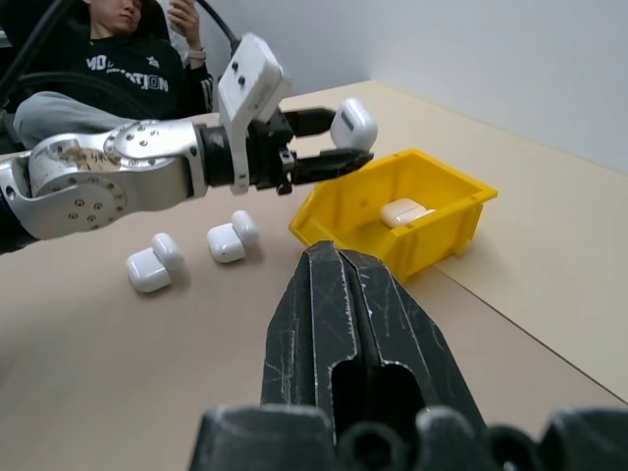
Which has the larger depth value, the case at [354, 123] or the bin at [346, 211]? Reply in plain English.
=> It's the bin.
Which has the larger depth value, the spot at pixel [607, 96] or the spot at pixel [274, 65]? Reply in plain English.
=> It's the spot at pixel [607, 96].
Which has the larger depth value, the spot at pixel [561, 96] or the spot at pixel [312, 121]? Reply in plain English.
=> It's the spot at pixel [561, 96].
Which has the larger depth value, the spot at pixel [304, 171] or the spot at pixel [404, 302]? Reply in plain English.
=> It's the spot at pixel [304, 171].
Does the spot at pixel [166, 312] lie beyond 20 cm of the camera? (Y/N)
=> Y
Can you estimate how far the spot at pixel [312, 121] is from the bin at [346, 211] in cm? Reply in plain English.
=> Just about 10.8 cm.
